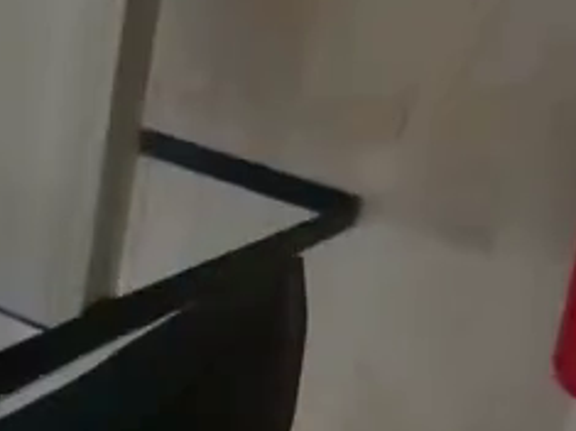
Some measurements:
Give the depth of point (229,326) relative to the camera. Roughly 85 millimetres from the viewpoint.
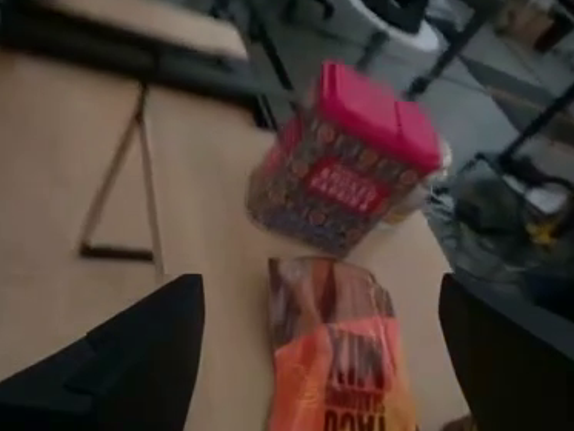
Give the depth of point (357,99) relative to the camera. Roughly 234 millimetres from the viewpoint.
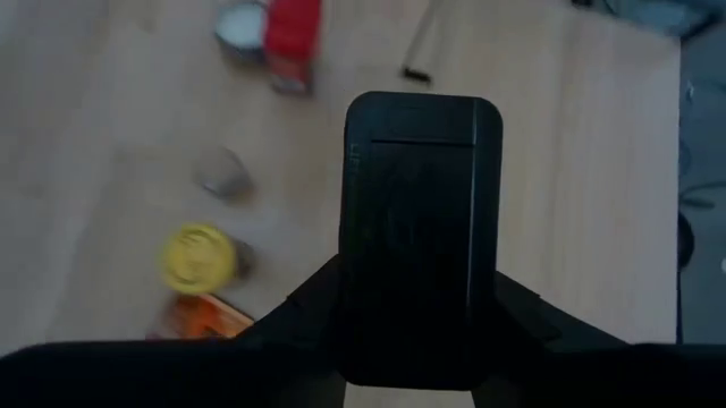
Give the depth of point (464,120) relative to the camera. Roughly 81 millimetres from the viewpoint.
